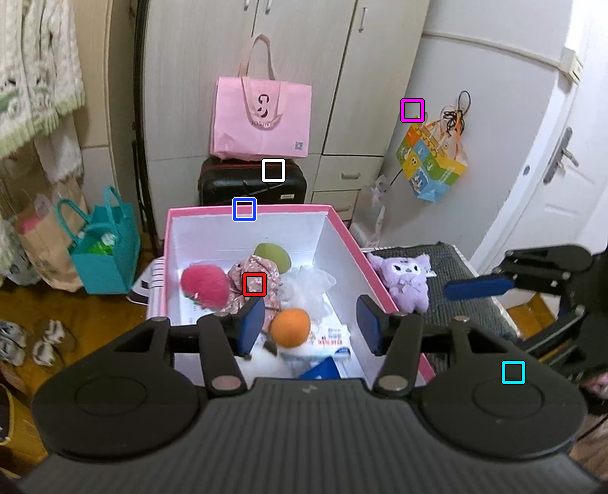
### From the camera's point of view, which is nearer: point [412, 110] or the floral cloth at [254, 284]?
The floral cloth at [254, 284]

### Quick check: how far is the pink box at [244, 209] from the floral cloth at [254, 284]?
~4 inches

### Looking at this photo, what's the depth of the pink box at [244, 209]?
~13 inches

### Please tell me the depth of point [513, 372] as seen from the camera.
~2 inches

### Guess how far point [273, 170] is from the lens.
~36 inches

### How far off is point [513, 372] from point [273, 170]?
~36 inches

